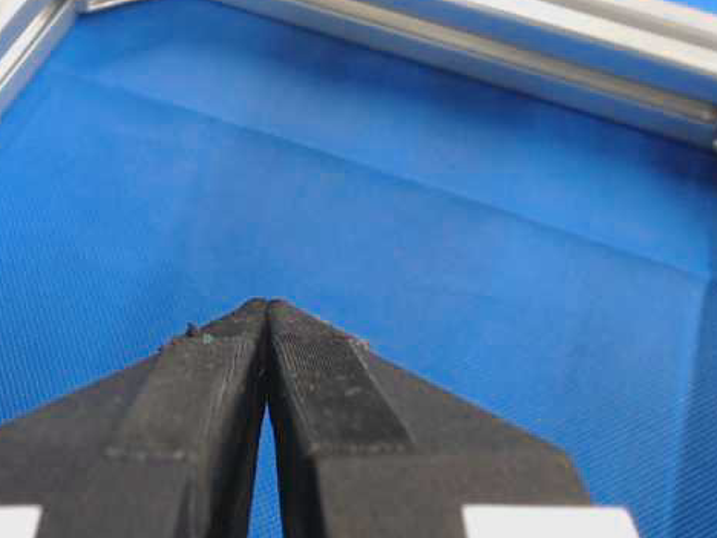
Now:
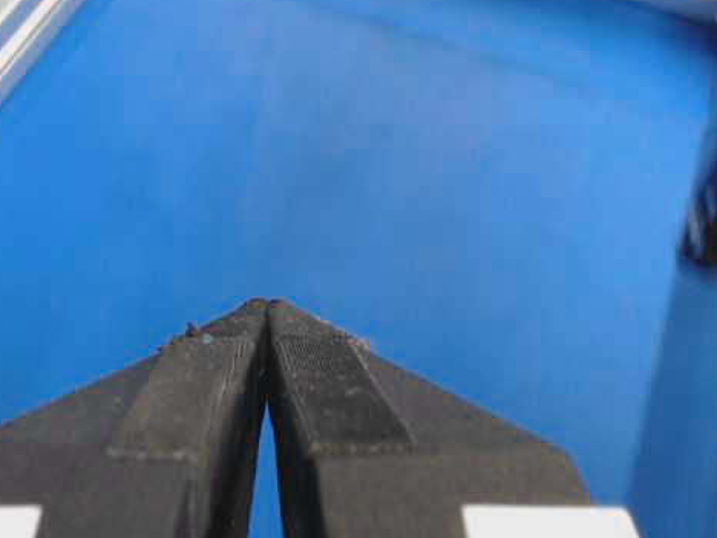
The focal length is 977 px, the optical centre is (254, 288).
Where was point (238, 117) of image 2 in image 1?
[154, 288]
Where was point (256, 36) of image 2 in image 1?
[179, 180]
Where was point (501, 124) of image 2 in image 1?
[468, 289]
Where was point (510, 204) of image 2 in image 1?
[480, 397]
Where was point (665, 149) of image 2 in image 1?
[662, 316]
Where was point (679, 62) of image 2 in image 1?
[675, 200]
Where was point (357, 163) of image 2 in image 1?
hidden
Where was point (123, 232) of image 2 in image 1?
hidden
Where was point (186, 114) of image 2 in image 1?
[91, 286]
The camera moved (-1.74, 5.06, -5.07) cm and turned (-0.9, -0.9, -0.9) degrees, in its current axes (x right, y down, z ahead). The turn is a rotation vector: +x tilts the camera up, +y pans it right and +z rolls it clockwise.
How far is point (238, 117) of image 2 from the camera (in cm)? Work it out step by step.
In image 1: (154, 288)
Lens distortion: small
Corrected for the turn = (154, 288) rotated by (0.9, 0.9, 0.9) degrees = (170, 271)
Shift in y = 271 − 117 = 154 px
Pixels from centre = 271 − 288 = -17 px
Depth = (focal length × move down − pixels from centre × move ahead) / shift = (977 × 5.06 − (-17) × (-5.07)) / 154 = (4943.62 − 86.19) / 154 = 4857.43 / 154 = 31.5 cm
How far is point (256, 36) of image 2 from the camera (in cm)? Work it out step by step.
In image 1: (179, 180)
Lens distortion: small
Corrected for the turn = (179, 180) rotated by (0.9, 0.9, 0.9) degrees = (196, 164)
Shift in y = 164 − 36 = 128 px
Pixels from centre = 164 − 288 = -124 px
Depth = (focal length × move down − pixels from centre × move ahead) / shift = (977 × 5.06 − (-124) × (-5.07)) / 128 = (4943.62 − 628.68) / 128 = 4314.94 / 128 = 33.7 cm
